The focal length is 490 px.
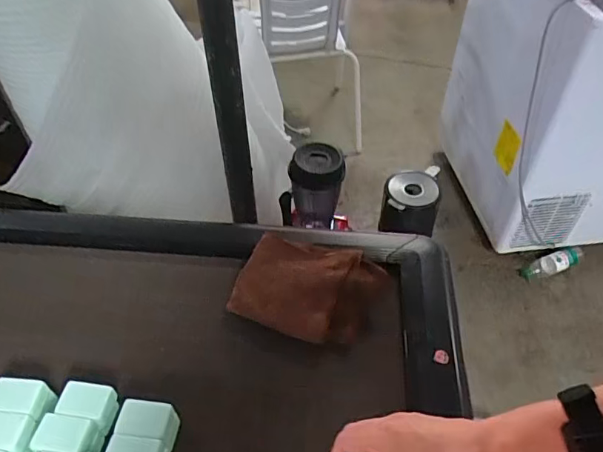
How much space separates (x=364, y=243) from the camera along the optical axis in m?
0.711

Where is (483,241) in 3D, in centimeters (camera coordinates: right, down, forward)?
(68.2, 5.7, 185.2)

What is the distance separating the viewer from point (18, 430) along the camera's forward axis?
490 millimetres

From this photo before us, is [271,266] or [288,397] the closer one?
[288,397]

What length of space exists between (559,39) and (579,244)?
78.8 cm

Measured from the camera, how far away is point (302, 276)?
635 millimetres

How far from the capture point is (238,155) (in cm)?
132.5

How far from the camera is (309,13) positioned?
76.18 inches

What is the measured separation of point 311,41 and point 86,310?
5.346ft

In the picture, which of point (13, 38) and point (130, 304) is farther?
point (13, 38)

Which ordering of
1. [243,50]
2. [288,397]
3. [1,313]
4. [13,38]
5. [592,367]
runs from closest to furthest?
1. [288,397]
2. [1,313]
3. [13,38]
4. [592,367]
5. [243,50]

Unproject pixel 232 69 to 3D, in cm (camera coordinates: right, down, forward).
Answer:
(-15.9, -36.0, 113.6)

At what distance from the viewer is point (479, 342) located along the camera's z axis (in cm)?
144.4

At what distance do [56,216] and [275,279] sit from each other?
36.8cm

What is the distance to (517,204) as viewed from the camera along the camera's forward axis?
1.497m

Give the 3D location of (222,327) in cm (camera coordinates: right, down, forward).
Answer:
(-10.0, 12.8, 62.4)

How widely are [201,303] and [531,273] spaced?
137.2 centimetres

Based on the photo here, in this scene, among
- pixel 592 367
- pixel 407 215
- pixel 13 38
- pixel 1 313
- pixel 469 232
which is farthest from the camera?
pixel 469 232

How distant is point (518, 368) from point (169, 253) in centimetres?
110.7

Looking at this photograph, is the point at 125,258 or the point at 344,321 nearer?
the point at 344,321

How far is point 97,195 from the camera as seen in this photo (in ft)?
4.258

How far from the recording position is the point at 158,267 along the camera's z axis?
27.30 inches

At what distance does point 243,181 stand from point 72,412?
36.64 inches
